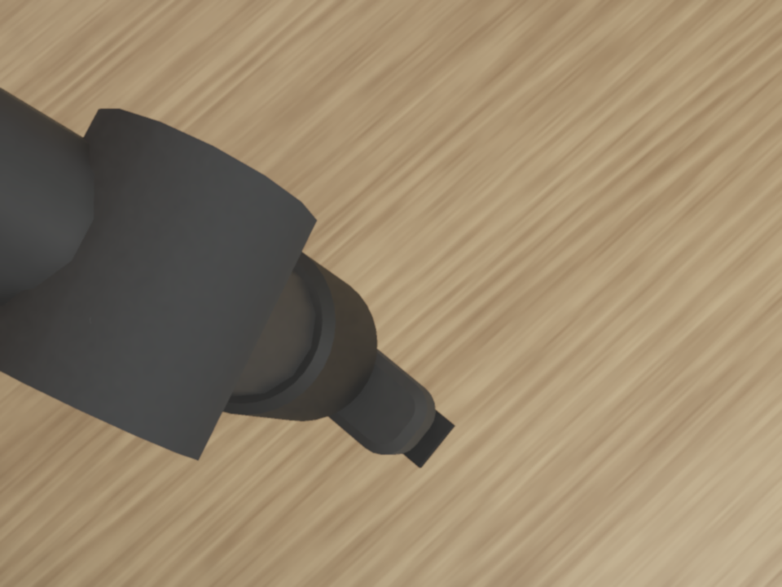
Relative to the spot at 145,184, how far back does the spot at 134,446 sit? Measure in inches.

15.1in

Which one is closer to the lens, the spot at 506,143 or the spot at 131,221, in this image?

the spot at 131,221

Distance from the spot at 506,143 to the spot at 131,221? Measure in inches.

17.1in

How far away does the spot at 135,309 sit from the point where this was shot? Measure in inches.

8.8in

